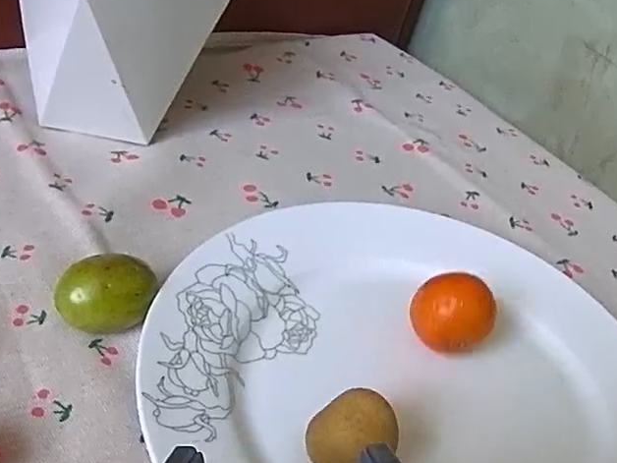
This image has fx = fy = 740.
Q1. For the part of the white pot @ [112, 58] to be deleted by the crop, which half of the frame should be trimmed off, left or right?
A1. left

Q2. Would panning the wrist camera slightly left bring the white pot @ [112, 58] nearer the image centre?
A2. yes

